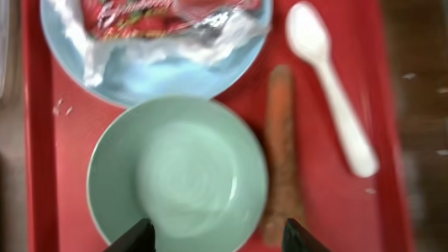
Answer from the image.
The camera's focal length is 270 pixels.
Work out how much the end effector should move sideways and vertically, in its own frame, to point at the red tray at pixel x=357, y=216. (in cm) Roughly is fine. 12 centimetres to the right, 9 centimetres down
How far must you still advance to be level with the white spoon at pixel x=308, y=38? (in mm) 180 millimetres
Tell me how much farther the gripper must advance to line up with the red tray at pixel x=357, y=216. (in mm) 109 millimetres
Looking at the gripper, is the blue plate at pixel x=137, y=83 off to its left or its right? left
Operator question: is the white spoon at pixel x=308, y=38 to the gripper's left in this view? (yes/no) no
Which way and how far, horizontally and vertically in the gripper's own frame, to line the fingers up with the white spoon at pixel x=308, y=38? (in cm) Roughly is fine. 8 centimetres to the right, 4 centimetres up
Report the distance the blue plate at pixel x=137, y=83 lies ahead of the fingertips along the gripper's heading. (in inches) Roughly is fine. 6 inches
